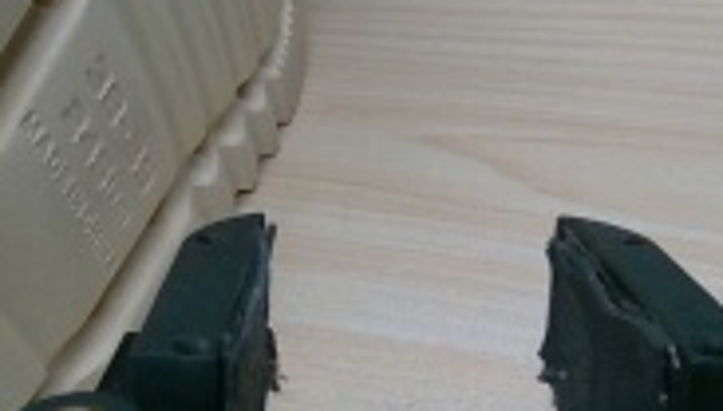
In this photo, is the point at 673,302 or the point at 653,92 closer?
the point at 673,302

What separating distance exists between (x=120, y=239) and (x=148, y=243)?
0.049ft

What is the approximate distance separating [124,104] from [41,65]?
25 millimetres

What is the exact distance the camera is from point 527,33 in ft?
0.914

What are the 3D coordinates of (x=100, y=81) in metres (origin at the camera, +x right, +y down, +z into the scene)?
(-0.049, -0.023, 0.159)

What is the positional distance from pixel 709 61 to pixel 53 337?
0.205 m

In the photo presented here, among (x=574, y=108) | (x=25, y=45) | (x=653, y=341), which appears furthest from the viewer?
(x=574, y=108)

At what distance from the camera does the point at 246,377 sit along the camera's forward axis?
79 mm

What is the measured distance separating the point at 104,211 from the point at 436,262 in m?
0.082

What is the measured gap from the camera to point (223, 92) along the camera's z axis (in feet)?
0.691

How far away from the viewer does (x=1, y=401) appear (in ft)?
0.462

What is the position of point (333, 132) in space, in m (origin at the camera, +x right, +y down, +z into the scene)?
(-0.008, -0.021, 0.248)

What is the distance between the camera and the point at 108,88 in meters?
0.161

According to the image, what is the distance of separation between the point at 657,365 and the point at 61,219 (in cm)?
11.1

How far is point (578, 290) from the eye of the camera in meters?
0.092

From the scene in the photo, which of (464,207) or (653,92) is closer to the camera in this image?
(464,207)

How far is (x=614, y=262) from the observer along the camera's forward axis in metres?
0.090

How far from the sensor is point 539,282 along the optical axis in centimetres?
20.2

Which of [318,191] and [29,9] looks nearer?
[29,9]

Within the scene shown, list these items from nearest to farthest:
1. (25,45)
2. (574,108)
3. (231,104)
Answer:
1. (25,45)
2. (231,104)
3. (574,108)

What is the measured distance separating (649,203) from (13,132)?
0.154 meters

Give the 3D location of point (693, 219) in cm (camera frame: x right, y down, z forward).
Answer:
(8.2, 0.3, 21.6)

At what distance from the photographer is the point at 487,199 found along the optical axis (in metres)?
0.224
